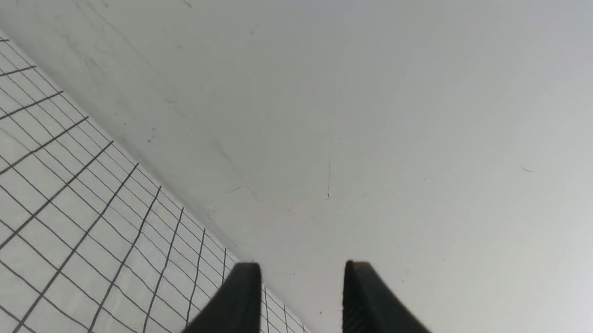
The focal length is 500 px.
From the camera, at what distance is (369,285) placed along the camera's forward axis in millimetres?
104

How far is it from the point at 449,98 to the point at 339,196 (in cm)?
18.9

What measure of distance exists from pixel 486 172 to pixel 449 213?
0.074 metres

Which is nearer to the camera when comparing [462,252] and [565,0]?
[565,0]

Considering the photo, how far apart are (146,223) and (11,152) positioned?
0.178m

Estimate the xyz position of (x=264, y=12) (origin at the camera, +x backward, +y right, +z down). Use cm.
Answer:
(-58.5, -3.8, -18.0)

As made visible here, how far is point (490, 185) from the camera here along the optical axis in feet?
2.180

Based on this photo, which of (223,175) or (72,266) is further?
(223,175)

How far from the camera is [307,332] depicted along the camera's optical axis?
78.7 centimetres

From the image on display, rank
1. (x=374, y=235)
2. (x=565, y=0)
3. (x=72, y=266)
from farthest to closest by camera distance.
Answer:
(x=374, y=235) > (x=565, y=0) > (x=72, y=266)

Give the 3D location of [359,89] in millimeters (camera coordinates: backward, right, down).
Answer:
(-617, 78, -95)

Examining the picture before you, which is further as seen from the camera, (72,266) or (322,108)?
(322,108)

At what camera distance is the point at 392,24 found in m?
0.584

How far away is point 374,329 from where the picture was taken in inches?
3.46

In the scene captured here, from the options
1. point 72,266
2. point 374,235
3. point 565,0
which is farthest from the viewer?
point 374,235

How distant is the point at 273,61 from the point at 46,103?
281 millimetres

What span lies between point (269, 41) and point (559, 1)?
1.077ft

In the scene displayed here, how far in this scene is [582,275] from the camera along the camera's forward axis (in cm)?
71.6

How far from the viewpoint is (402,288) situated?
0.734m

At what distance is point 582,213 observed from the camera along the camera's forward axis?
676 millimetres

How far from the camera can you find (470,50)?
0.593 metres

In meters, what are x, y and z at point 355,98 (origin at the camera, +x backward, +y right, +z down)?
(-0.622, 0.074, -0.084)

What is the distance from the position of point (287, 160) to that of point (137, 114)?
203 millimetres
